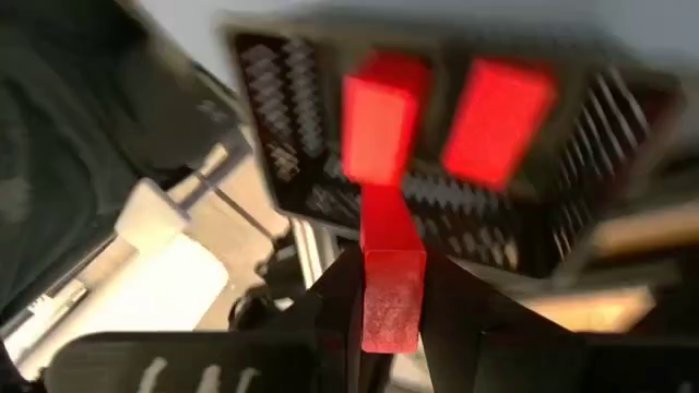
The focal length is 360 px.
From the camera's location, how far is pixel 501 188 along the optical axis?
20.6cm

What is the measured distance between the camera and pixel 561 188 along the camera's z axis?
172mm

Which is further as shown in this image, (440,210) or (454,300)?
(440,210)

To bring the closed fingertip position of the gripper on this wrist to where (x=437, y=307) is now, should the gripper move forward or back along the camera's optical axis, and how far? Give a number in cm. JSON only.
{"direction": "back", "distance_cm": 3.1}

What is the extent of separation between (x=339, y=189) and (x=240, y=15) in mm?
114

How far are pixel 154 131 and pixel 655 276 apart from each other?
63.5cm

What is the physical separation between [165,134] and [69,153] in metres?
0.133

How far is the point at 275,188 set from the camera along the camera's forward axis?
20.3cm

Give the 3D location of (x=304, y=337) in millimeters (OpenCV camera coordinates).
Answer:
(-5, 14, 35)

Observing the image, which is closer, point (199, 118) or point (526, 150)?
point (526, 150)

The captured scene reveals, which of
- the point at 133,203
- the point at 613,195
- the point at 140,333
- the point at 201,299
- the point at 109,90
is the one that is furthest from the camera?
the point at 201,299

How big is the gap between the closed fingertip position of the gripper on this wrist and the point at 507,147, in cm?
7.6

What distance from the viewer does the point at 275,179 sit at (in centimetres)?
20.1

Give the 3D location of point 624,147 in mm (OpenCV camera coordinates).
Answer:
(97, -18, 123)

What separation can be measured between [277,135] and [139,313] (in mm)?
3051

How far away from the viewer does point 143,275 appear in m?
2.663

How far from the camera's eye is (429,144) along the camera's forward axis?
7.97 inches

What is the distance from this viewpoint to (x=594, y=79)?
0.144m

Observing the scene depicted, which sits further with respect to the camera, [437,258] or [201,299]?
[201,299]

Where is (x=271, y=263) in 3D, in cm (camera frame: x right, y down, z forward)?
(-10.1, 8.3, 44.7)

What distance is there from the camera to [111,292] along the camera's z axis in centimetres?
249.3

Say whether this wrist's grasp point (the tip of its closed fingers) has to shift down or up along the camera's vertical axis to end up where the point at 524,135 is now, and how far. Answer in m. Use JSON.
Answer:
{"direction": "up", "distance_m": 0.043}

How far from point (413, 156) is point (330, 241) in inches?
3.34

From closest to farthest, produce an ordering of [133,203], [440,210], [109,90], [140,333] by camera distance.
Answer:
[140,333] < [440,210] < [109,90] < [133,203]

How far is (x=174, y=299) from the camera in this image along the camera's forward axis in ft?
9.295

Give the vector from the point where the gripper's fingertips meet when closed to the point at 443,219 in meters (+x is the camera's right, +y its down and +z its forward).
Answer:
(0.045, -0.006, 0.102)
